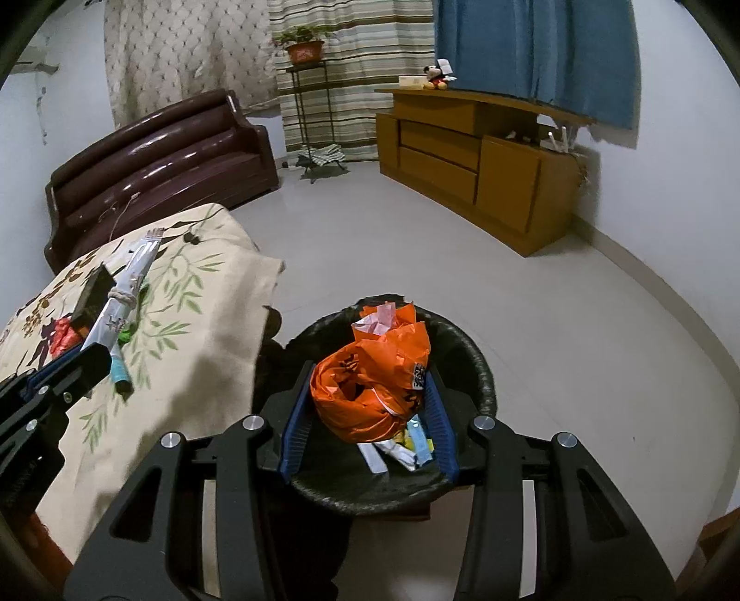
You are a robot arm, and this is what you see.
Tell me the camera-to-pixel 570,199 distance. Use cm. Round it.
around 108 cm
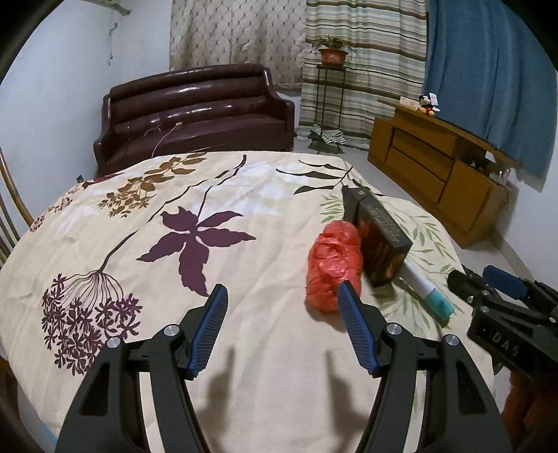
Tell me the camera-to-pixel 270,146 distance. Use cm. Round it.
around 190 cm
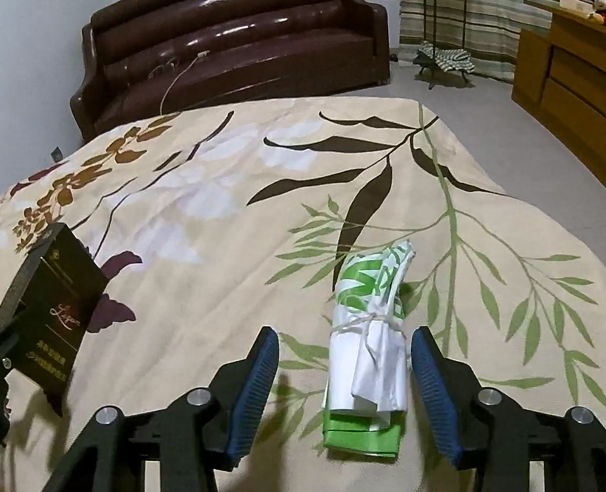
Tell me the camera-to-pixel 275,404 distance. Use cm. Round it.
around 12 cm
